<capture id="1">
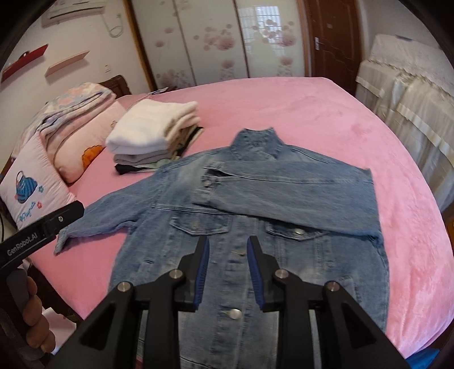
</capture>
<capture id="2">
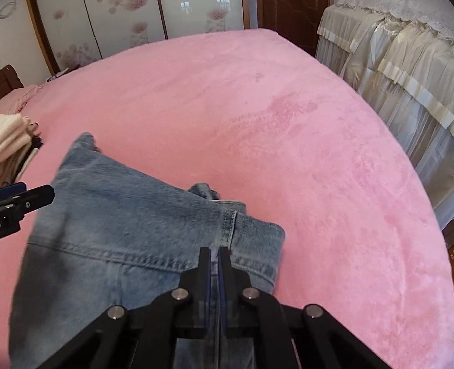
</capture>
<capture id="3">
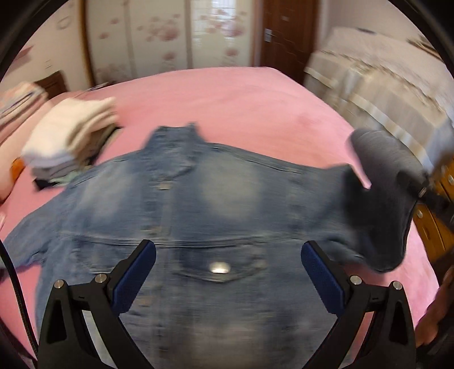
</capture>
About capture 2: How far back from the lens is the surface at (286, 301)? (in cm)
15.4 cm.
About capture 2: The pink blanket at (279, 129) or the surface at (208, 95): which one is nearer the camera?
The pink blanket at (279, 129).
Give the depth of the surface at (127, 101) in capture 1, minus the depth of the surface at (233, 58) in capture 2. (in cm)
65.3 cm.
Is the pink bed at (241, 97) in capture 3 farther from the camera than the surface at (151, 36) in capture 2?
Nope.
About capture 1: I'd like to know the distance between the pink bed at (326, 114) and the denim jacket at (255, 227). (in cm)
62.2 cm.
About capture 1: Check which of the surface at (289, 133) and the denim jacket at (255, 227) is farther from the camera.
The surface at (289, 133).
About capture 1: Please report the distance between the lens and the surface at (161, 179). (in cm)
46.6 cm.
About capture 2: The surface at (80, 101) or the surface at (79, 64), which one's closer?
The surface at (80, 101).
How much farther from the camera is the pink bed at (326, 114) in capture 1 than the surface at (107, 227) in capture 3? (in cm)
34.9 cm.
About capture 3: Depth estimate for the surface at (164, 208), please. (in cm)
28.2 cm.
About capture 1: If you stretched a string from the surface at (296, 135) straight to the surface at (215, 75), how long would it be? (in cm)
188.3 cm.
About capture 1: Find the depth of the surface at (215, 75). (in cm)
180.7 cm.
